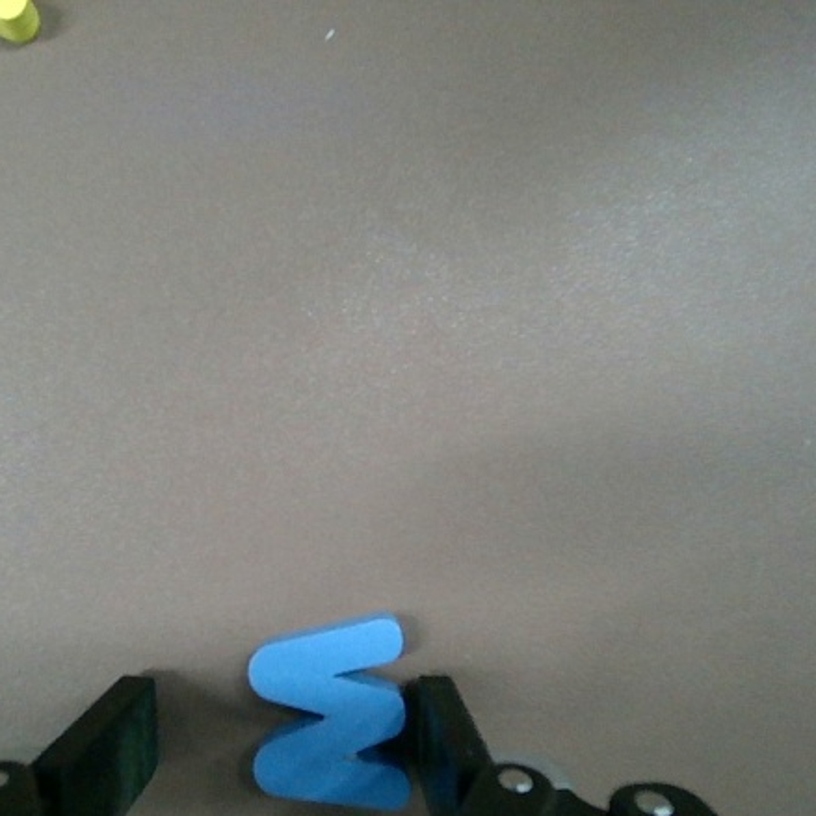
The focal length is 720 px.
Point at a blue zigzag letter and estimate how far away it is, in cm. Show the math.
Pixel: (329, 714)
Endpoints: (324, 628), (333, 803)
Span in the image = sqrt((333 - 324)**2 + (803 - 628)**2) = 175 px
Actual span ~ 3.5 cm
Distance from the camera = focal length * actual span / span in the image = 720 * 3.5 / 175 = 14.4 cm
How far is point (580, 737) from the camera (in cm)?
15.4
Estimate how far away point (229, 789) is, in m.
0.152
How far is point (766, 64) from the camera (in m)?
0.160
